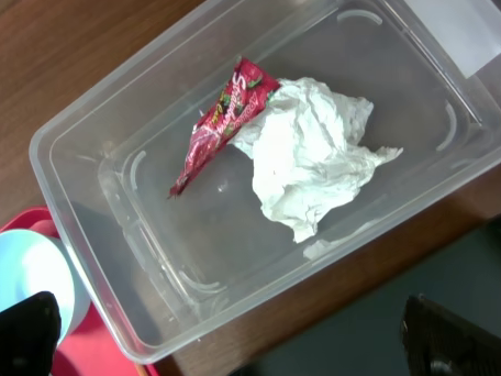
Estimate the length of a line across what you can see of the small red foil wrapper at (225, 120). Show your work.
Physical span ≈ 13.3 cm
Opposite edges: (174, 194), (262, 69)
Span in pixels = √((262 - 174)² + (194 - 69)²) = 153 px
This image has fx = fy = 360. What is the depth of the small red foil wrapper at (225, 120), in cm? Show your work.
Depth = focal length × physical span / span in pixels = 360 × 13.3 / 153 = 31.3 cm
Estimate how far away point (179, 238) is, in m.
0.334
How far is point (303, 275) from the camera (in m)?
0.219
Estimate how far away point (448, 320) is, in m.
0.076
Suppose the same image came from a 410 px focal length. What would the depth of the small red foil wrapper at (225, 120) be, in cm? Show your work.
Depth = focal length × physical span / span in pixels = 410 × 13.3 / 153 = 35.6 cm
